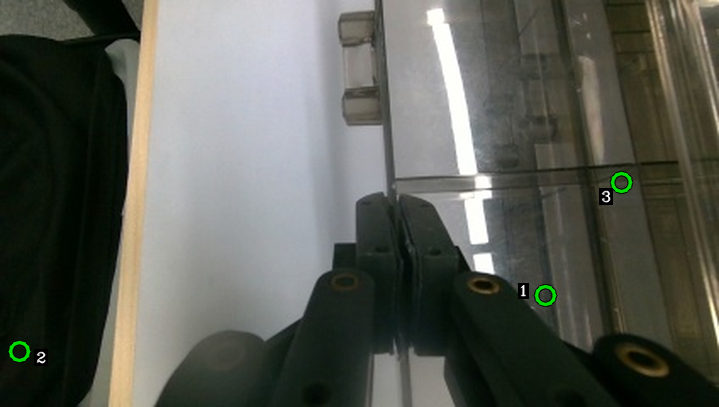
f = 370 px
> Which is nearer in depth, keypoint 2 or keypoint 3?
keypoint 3
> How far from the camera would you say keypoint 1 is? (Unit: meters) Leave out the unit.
0.166
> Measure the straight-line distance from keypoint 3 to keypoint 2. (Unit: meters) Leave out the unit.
0.372
